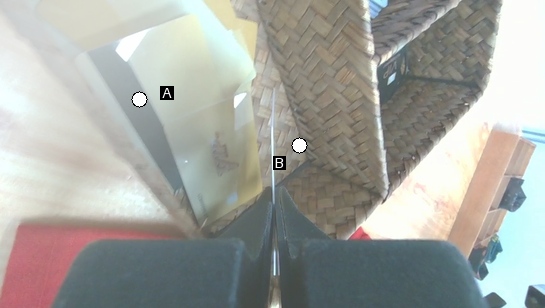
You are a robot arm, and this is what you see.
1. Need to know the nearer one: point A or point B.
Point A.
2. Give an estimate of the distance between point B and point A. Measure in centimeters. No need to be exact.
13 centimeters.
